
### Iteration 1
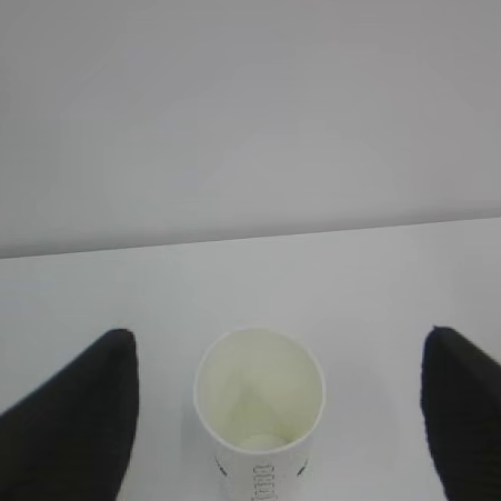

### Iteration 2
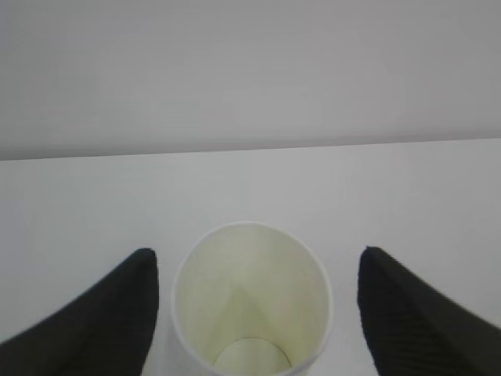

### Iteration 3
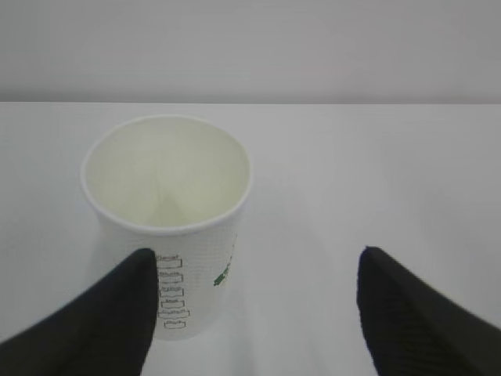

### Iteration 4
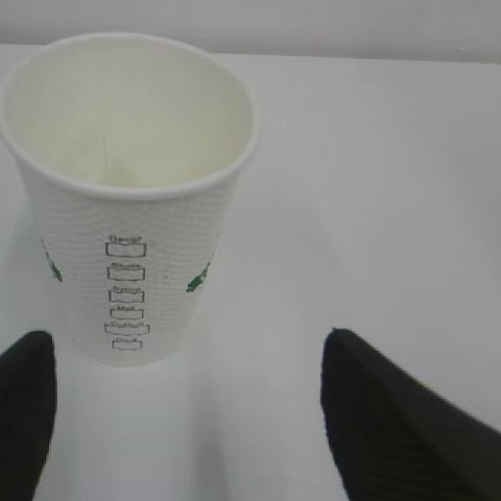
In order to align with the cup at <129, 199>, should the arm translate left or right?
Left.

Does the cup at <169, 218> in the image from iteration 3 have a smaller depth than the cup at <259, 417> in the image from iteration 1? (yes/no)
Yes.

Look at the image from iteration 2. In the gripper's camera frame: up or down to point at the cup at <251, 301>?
Down.

